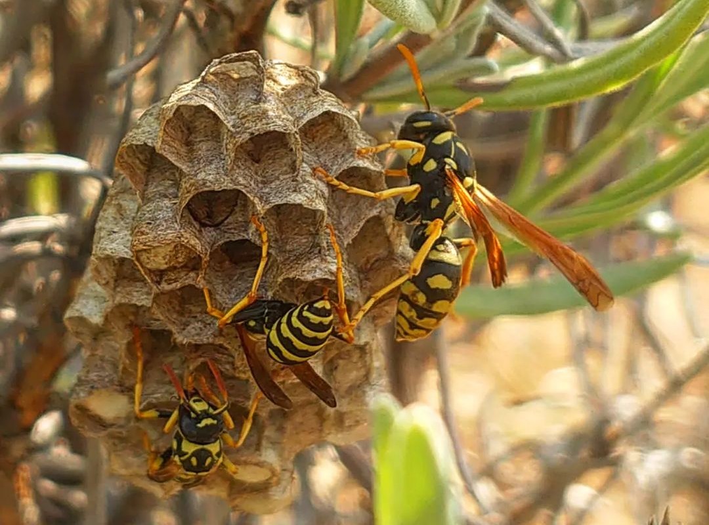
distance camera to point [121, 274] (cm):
8.2
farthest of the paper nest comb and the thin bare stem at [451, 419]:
thin bare stem
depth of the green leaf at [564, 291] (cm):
9.9
